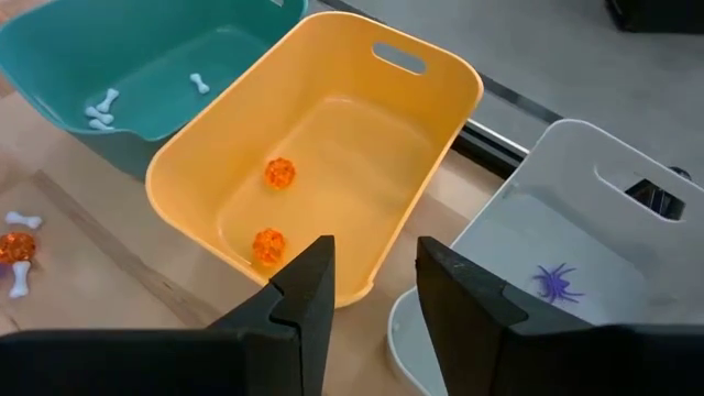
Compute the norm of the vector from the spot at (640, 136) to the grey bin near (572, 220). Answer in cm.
156.6 cm
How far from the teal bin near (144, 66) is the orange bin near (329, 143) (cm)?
19.9 cm
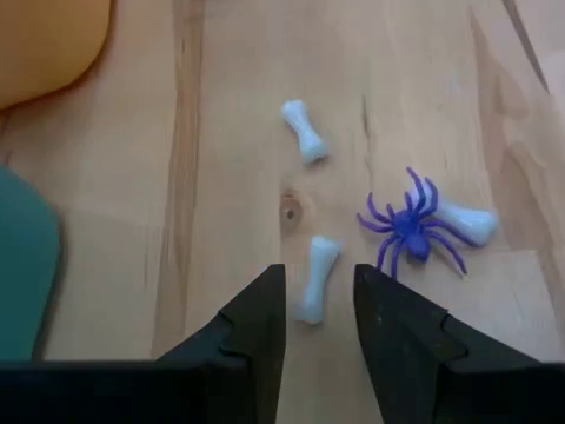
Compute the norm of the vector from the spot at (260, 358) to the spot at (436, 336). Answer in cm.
3.1 cm
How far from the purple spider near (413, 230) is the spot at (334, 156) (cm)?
3.7 cm
